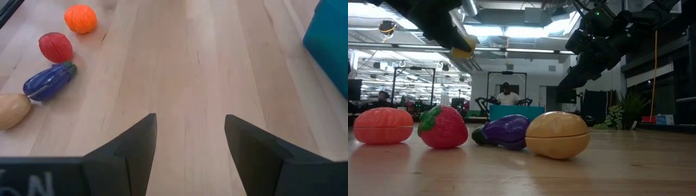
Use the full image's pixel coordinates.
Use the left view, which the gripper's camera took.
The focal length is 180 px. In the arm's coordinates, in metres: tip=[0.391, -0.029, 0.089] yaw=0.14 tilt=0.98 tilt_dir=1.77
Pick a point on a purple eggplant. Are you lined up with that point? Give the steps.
Purple eggplant: at (49, 81)
Going straight down, the gripper lands at: (190, 167)
Offset right in the image ~ -0.184 m
Offset up in the image ~ 0.104 m
Image right, in the arm's axes = (cos(yaw), sin(yaw)) = (cos(0.14), sin(0.14)) = (0.990, 0.140)
Image up, in the arm's axes = (-sin(yaw), cos(yaw)) = (-0.140, 0.990)
Move = offset right * image right + offset up * image up = -0.184 * (0.990, 0.140) + 0.104 * (-0.140, 0.990) = (-0.197, 0.077) m
Target = tip + move = (0.391, -0.029) + (-0.197, 0.077) = (0.194, 0.048) m
Length of the move = sqrt((-0.197)**2 + 0.077**2) = 0.212 m
Lined up (within 0.02 m)? 0.212 >= 0.02, so no
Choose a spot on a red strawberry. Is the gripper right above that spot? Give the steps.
Red strawberry: at (55, 46)
Going straight down, the gripper lands at: (190, 167)
Offset right in the image ~ -0.194 m
Offset up in the image ~ 0.165 m
Image right, in the arm's axes = (cos(yaw), sin(yaw)) = (cos(0.14), sin(0.14)) = (0.990, 0.140)
Image up, in the arm's axes = (-sin(yaw), cos(yaw)) = (-0.140, 0.990)
Move = offset right * image right + offset up * image up = -0.194 * (0.990, 0.140) + 0.165 * (-0.140, 0.990) = (-0.215, 0.136) m
Target = tip + move = (0.391, -0.029) + (-0.215, 0.136) = (0.176, 0.107) m
Length of the move = sqrt((-0.215)**2 + 0.136**2) = 0.254 m
Lined up (within 0.02 m)? 0.254 >= 0.02, so no
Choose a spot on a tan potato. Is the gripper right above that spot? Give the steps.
Tan potato: at (13, 110)
Going straight down, the gripper lands at: (190, 167)
Offset right in the image ~ -0.215 m
Offset up in the image ~ 0.063 m
Image right, in the arm's axes = (cos(yaw), sin(yaw)) = (cos(0.14), sin(0.14)) = (0.990, 0.140)
Image up, in the arm's axes = (-sin(yaw), cos(yaw)) = (-0.140, 0.990)
Move = offset right * image right + offset up * image up = -0.215 * (0.990, 0.140) + 0.063 * (-0.140, 0.990) = (-0.222, 0.032) m
Target = tip + move = (0.391, -0.029) + (-0.222, 0.032) = (0.169, 0.003) m
Length of the move = sqrt((-0.222)**2 + 0.032**2) = 0.224 m
Lined up (within 0.02 m)? 0.224 >= 0.02, so no
